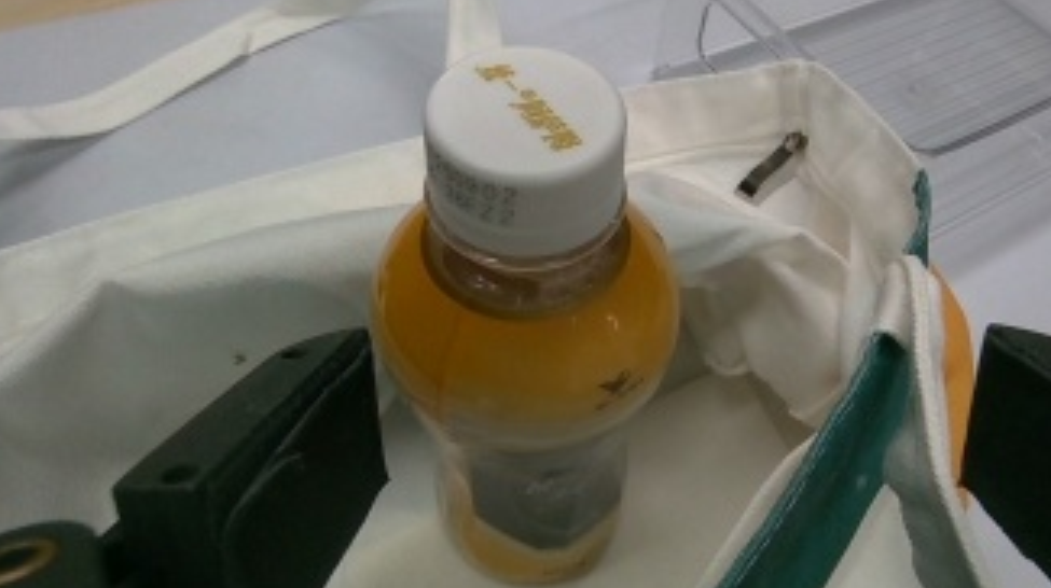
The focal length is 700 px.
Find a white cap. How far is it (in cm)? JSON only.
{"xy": [525, 108], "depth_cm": 10.0}
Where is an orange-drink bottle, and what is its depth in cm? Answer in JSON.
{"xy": [525, 308], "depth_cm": 11.4}
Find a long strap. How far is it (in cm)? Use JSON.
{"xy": [305, 4], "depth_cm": 35.8}
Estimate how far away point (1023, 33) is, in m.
0.417
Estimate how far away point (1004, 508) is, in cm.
8.7
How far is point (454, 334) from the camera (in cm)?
11.7
